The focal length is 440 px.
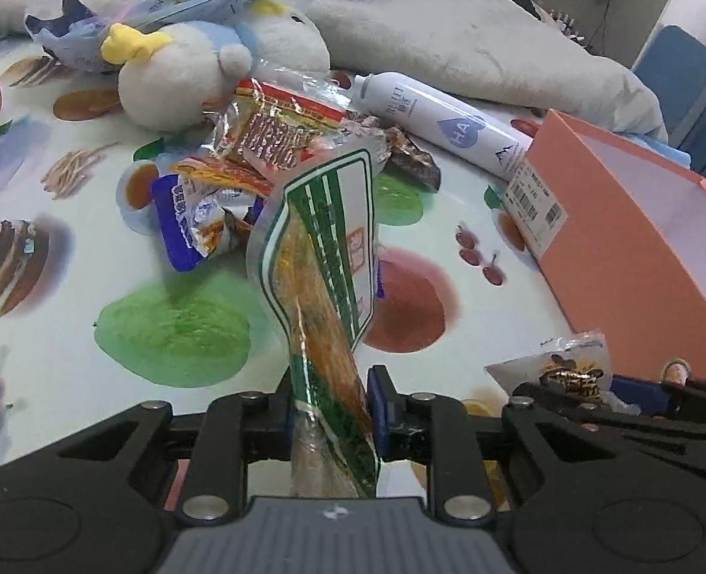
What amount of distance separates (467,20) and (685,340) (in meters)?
0.64

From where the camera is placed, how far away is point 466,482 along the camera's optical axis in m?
0.07

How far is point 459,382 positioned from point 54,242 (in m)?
0.29

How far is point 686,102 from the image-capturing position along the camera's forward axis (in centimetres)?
132.9

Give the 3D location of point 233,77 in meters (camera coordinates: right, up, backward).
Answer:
(-0.099, 0.174, -0.331)

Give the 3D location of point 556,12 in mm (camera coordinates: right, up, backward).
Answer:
(1035, 1353, -1730)

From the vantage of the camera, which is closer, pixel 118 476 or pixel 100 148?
pixel 118 476

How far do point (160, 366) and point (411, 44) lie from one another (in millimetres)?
510

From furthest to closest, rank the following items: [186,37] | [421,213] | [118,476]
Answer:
[421,213]
[186,37]
[118,476]

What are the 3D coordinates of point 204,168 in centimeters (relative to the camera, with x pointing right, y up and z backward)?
(-9.4, 7.5, -26.3)

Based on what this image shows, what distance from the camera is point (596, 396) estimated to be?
7.51 inches

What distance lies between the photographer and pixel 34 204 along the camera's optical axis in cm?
26.3

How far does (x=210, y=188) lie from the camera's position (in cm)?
26.5

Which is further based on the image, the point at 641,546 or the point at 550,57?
the point at 550,57

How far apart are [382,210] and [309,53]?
0.17m

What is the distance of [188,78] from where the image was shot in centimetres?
30.3

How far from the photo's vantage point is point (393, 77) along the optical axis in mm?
450

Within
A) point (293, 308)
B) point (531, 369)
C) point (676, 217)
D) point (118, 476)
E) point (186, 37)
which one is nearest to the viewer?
point (118, 476)

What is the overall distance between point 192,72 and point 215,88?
2.5cm

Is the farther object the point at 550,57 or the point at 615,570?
the point at 550,57

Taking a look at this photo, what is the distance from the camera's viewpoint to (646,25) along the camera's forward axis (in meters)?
1.43

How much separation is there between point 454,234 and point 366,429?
0.28m

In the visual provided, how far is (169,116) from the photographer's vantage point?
0.32 metres
